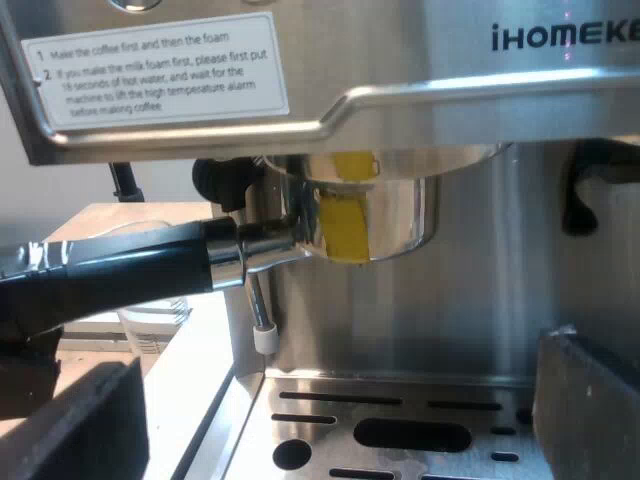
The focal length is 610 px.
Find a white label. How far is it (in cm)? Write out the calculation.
Position in the image: (160, 65)
Edges: (146, 25), (157, 126)
Size in pixels = sqrt((157 - 146)^2 + (126 - 25)^2) = 102 px
Real size: about 2.6 cm
Distance = focal length * real size / size in pixels = 610 * 2.6 / 102 = 15.5 cm
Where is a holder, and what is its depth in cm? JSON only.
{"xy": [370, 215], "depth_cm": 21.9}
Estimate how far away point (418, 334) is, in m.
0.319
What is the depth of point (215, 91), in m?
0.160
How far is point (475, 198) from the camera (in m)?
0.277
